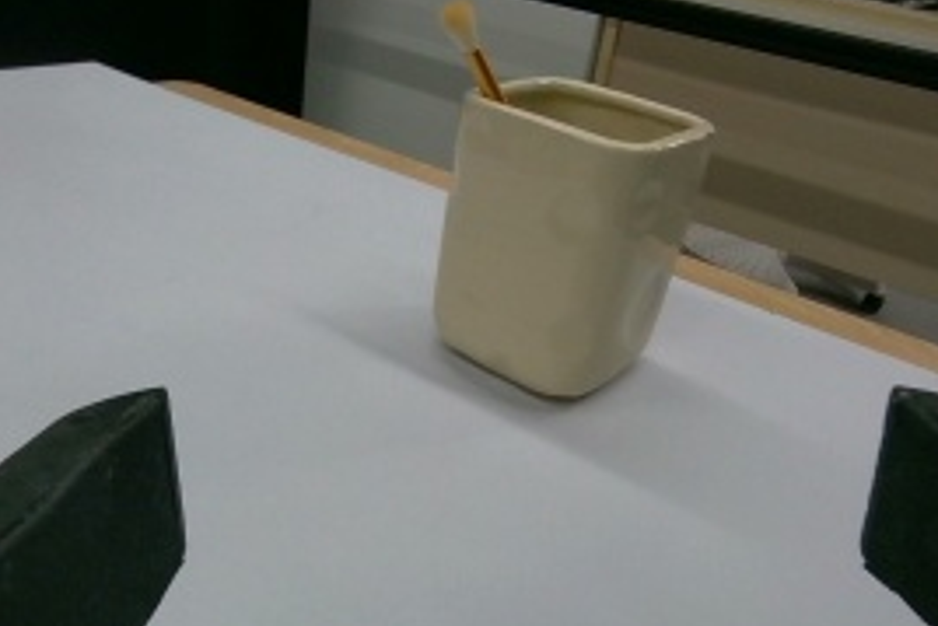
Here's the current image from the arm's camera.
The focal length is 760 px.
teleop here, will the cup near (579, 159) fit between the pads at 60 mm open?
nope
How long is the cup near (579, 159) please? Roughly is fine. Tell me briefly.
That's around 129 mm.
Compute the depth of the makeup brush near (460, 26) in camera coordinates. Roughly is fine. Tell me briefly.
Looks like 264 mm.
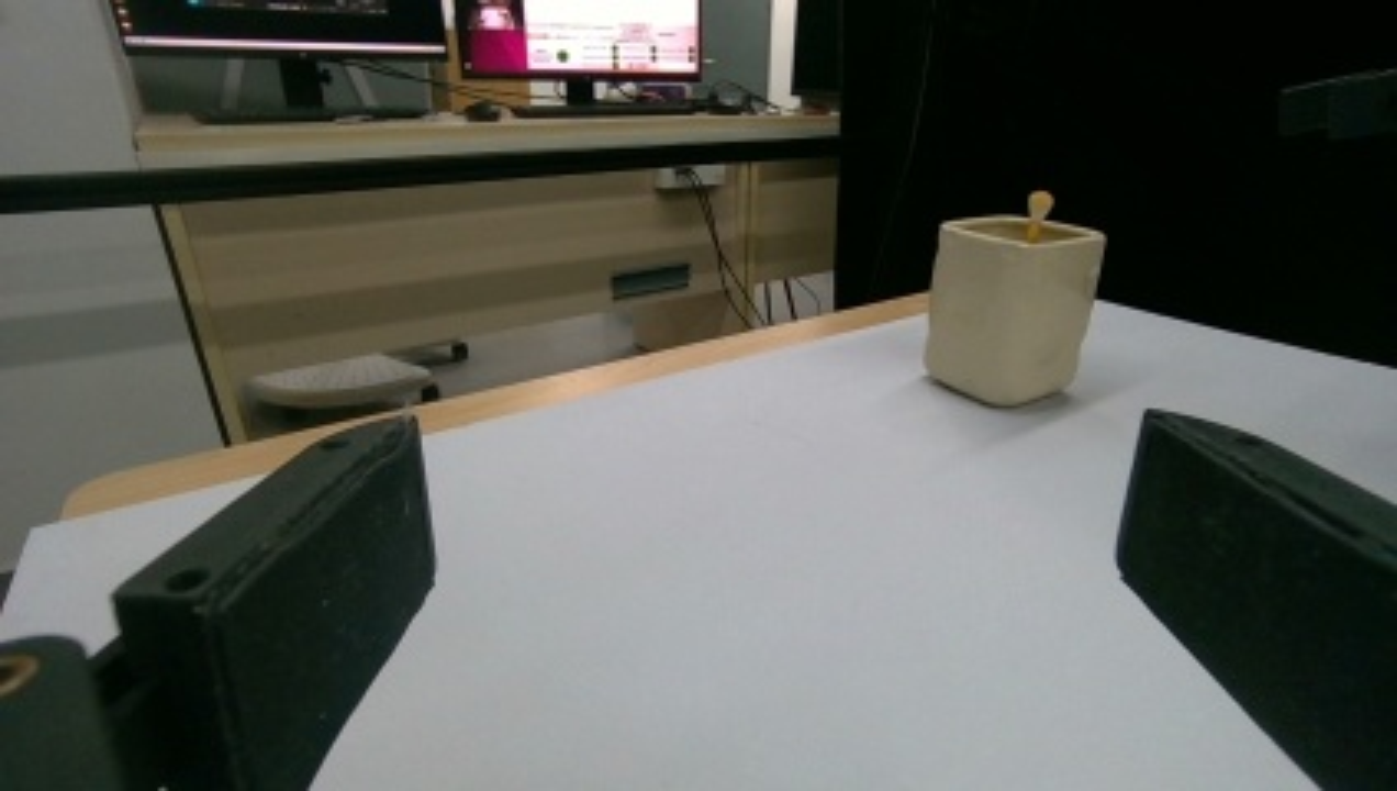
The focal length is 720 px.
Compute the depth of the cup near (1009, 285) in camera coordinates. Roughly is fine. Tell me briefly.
Looks like 427 mm.
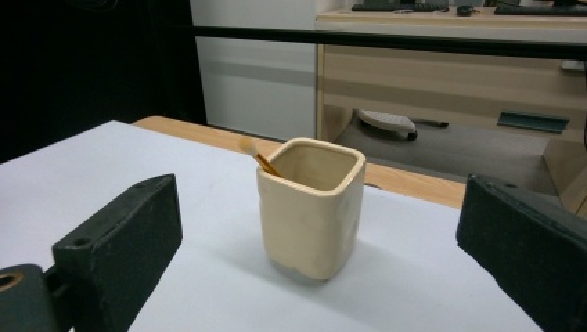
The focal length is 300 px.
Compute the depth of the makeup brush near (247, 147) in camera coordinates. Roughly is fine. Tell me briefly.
Looks like 240 mm.
